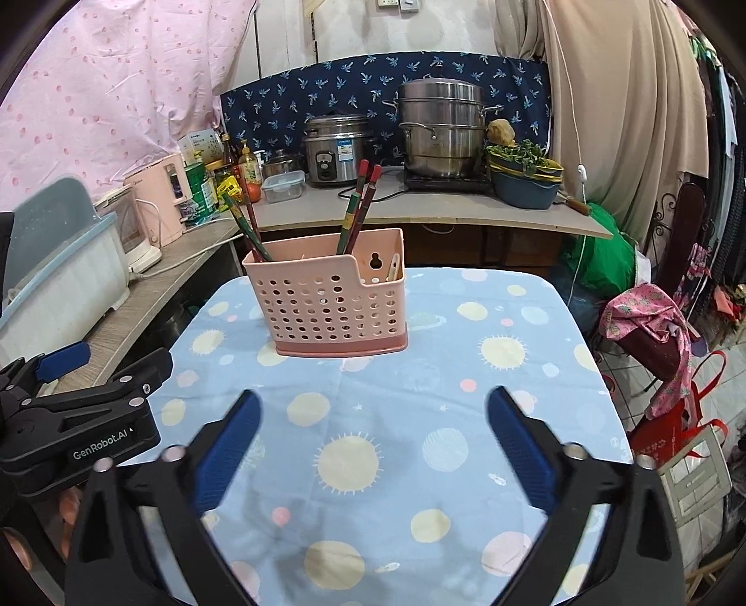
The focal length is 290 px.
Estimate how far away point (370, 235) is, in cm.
34.1
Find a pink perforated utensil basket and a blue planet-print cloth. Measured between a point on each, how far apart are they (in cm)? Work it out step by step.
Pink perforated utensil basket: at (325, 304), depth ≈ 33.0 cm
Blue planet-print cloth: at (374, 489), depth ≈ 23.7 cm
Difference in the image plane ≈ 18.5 cm
Depth difference = 33.0 - 23.7 = 9.3 cm
Straight-line distance = √(difference in the image plane² + depth difference²) = √(18.5² + 9.3²) = 20.7 cm
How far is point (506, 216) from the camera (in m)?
0.670
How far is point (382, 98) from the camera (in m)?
0.926
